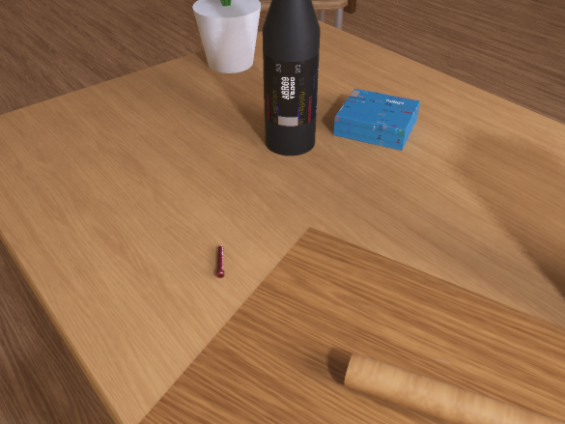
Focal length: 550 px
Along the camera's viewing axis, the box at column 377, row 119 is 64.0 cm out.
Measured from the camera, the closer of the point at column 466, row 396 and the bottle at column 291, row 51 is the point at column 466, row 396.
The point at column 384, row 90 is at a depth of 75.5 cm.
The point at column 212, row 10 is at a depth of 75.3 cm.
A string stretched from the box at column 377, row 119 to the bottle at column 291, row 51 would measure 14.5 cm.
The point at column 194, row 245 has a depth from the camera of 51.7 cm.
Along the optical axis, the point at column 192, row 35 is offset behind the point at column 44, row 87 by 42.2 cm.
